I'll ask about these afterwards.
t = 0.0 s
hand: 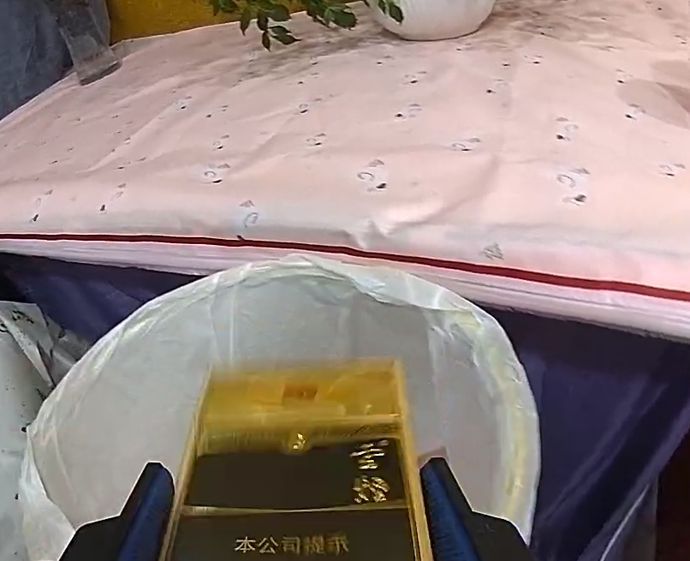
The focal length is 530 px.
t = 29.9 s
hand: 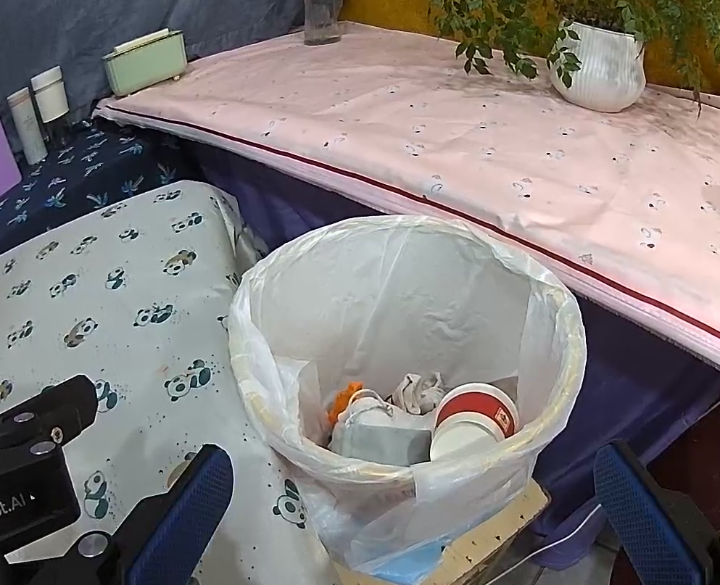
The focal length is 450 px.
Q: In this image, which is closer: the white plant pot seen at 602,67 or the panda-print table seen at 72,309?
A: The panda-print table
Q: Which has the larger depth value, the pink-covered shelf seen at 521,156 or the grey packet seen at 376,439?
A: The pink-covered shelf
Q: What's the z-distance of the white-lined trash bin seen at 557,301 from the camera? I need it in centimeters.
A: 30.6 cm
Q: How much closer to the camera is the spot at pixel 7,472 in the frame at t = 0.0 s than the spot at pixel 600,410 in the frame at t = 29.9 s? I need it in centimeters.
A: 31.8 cm
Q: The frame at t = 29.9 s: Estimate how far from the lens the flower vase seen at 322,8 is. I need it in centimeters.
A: 99.4 cm
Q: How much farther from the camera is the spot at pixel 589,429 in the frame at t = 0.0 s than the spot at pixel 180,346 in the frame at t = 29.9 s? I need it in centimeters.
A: 21.3 cm
